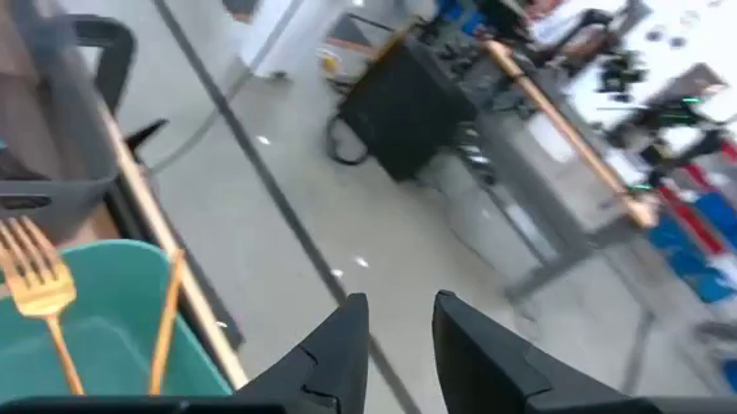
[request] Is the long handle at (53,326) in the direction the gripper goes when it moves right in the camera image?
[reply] no
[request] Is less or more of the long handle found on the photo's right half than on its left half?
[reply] less
